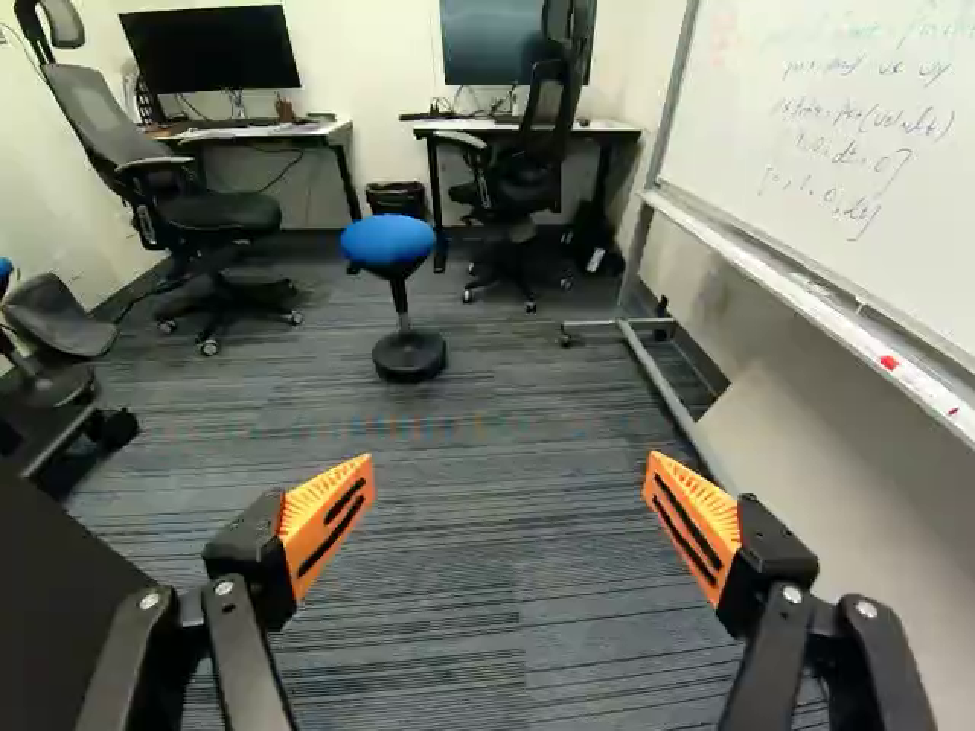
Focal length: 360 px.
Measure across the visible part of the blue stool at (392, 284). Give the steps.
True span ~ 60.8 cm
Edge pixels: (385, 214), (402, 379)
Apparent span = sqrt((402 - 385)**2 + (379 - 214)**2) = 166 px
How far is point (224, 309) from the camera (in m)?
1.826
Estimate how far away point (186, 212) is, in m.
1.439
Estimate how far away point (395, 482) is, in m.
1.155
